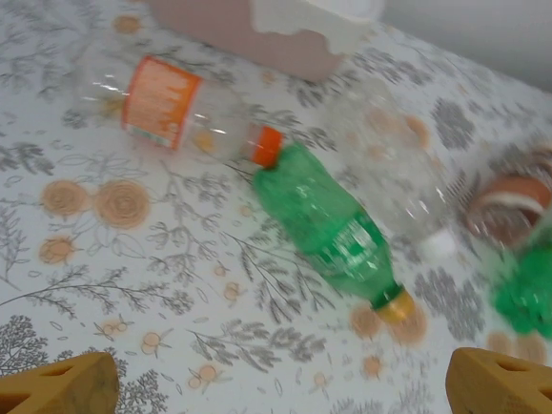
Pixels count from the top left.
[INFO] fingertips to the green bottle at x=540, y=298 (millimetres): 335
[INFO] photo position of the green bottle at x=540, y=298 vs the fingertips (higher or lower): higher
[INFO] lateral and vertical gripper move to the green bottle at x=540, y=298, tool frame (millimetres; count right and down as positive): 233, 126
